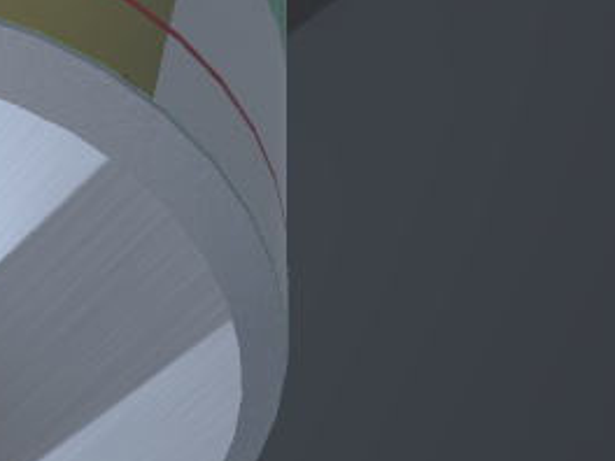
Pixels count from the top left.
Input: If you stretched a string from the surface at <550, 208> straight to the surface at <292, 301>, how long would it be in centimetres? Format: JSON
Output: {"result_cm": 5.8}
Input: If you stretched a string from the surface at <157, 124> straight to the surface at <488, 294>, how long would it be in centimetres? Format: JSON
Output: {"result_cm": 16.3}
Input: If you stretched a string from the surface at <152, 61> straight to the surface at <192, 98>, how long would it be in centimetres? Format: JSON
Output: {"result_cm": 0.5}
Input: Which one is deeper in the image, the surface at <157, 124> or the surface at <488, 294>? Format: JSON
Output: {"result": "surface at <488, 294>"}
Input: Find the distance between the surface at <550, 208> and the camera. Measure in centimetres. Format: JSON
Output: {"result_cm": 23.5}
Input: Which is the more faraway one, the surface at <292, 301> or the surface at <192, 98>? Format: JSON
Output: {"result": "surface at <292, 301>"}
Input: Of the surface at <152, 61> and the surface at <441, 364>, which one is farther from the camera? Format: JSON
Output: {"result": "surface at <441, 364>"}
